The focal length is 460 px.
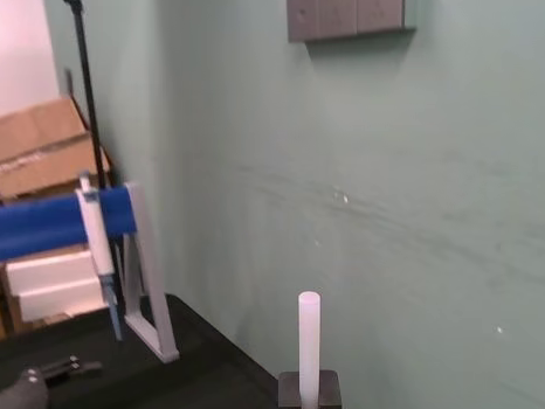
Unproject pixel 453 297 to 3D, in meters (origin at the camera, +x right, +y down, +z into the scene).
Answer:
(0.287, 0.148, 0.721)

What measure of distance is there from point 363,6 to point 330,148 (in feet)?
0.88

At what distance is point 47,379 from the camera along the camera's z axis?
1.572 ft

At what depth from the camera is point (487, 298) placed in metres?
0.67

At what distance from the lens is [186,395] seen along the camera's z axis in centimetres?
63.7

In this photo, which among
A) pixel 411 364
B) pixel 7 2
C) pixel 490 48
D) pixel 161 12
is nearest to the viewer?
pixel 490 48

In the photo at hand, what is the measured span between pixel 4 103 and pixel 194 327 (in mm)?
2119

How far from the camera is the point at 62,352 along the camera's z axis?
0.75 metres

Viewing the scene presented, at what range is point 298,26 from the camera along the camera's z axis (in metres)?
0.82

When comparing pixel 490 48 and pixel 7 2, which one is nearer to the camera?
pixel 490 48

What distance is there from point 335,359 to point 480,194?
1.711ft

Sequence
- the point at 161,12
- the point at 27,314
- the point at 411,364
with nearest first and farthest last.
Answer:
1. the point at 411,364
2. the point at 161,12
3. the point at 27,314

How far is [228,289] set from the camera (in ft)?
4.41

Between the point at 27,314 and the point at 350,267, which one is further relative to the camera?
the point at 27,314

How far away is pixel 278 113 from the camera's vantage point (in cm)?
99.5

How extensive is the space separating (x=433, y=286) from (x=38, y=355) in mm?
655

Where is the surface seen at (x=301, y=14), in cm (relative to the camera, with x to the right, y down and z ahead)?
(5.0, -33.1, 80.9)

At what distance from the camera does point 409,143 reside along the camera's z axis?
0.74 m

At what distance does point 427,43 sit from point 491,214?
26.7 cm

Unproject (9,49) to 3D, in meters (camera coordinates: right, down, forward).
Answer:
(-1.320, -0.779, 2.346)

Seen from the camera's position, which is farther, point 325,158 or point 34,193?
point 34,193

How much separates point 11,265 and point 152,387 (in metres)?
1.28

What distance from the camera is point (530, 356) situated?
2.077 ft
